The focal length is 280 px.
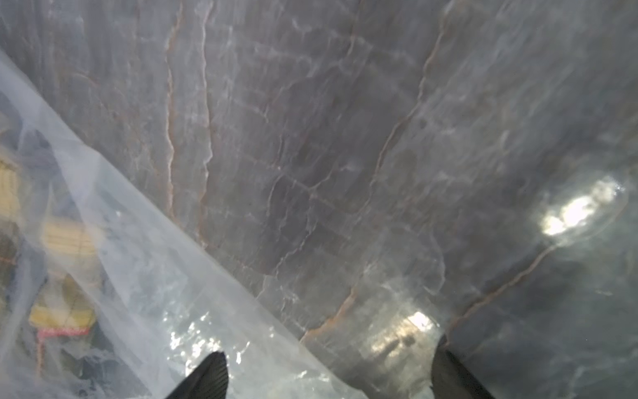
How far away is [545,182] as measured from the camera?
0.07m

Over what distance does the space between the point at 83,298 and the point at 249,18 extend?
0.20 m

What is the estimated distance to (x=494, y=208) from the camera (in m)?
0.07

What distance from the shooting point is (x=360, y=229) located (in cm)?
9.4

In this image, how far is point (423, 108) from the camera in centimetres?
7.8

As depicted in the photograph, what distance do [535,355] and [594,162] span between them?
0.05 meters

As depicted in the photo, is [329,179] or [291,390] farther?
[291,390]

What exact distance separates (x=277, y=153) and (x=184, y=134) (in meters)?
0.04

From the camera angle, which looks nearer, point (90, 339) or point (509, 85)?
point (509, 85)

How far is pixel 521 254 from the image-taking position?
0.246 ft

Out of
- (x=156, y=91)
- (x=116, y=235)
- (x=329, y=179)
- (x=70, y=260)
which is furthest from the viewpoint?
(x=70, y=260)

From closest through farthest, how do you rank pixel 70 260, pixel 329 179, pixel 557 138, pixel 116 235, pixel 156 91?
pixel 557 138
pixel 329 179
pixel 156 91
pixel 116 235
pixel 70 260

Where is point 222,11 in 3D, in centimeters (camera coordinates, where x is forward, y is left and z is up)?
(9.7, 3.2, 5.9)

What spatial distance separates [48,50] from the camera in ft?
0.46

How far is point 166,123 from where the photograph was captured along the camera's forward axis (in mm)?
120

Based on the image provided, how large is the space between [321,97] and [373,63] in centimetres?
1.8

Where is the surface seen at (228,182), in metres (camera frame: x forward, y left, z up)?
(0.113, 0.037, 0.006)

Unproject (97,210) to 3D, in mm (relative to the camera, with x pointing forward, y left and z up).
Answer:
(156, 123, -6)

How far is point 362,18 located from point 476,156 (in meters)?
0.05

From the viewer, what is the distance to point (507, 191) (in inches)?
2.88

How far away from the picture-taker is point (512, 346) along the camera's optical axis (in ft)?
0.27
